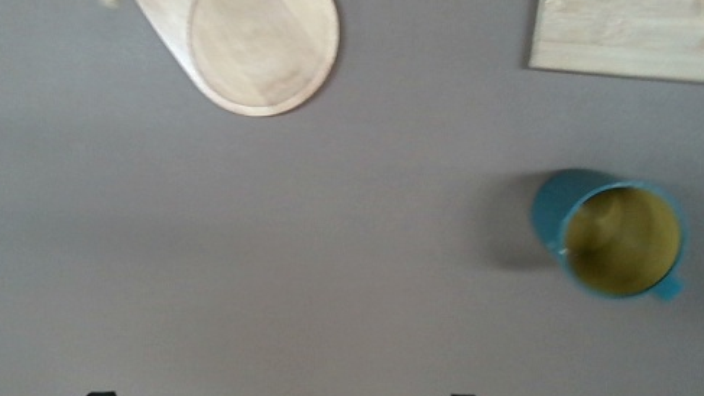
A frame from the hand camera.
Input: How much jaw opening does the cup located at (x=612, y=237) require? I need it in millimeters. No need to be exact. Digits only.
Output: 107
